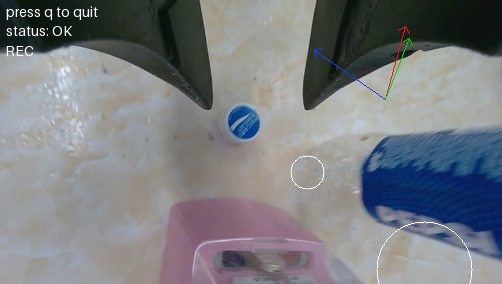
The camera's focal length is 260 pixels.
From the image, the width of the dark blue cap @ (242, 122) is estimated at 1.0 inches.
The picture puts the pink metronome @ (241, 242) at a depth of 5.1 inches.
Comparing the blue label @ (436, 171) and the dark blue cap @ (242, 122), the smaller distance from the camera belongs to the blue label.
